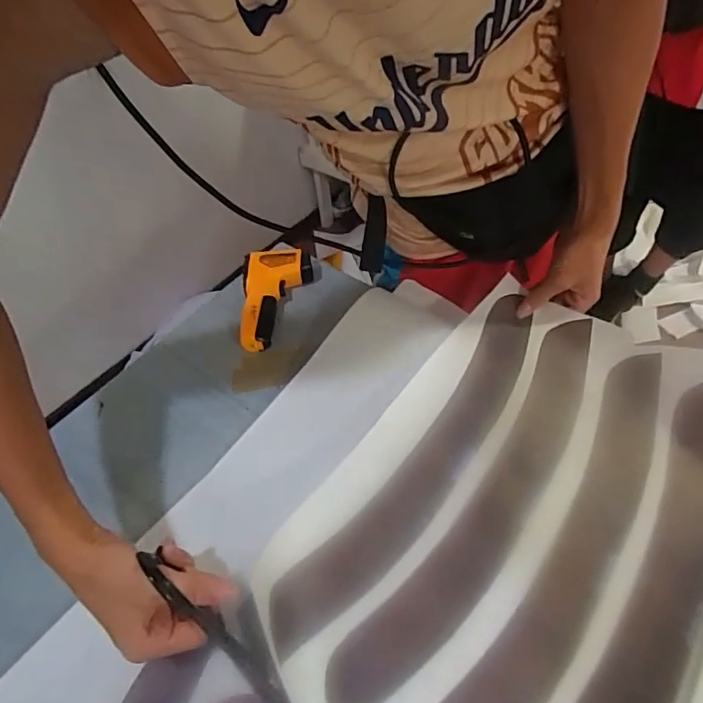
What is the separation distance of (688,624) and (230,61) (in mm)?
503

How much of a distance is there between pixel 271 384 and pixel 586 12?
44.7 cm

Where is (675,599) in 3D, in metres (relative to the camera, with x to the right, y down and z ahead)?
(0.258, 0.198, 0.408)

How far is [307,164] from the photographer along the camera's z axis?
1828 millimetres

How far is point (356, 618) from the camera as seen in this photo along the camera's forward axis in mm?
391

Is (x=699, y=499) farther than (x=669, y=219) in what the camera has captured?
No

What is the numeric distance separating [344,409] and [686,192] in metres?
1.213

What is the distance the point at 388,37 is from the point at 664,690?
48.0cm

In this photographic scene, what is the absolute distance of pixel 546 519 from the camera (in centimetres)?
46.1

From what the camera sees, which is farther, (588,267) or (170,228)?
(170,228)

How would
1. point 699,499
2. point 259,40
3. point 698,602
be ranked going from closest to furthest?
point 259,40
point 698,602
point 699,499

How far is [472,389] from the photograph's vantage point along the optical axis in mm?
523

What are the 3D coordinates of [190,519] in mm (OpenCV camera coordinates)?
(-149, 155, 469)

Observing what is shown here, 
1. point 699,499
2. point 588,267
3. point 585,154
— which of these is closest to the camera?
point 699,499

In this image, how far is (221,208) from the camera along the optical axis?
1.665 metres

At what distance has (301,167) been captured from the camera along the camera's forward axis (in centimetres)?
182.0

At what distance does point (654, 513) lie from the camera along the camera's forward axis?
0.451 meters

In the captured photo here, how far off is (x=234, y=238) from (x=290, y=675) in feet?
4.936

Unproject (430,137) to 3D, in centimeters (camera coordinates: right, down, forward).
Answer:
(7.2, -19.6, 46.9)

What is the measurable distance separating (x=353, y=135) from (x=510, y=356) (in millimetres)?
277

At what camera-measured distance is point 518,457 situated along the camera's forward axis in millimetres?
492

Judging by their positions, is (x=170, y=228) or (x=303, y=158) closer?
(x=170, y=228)

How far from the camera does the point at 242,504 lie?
480 millimetres
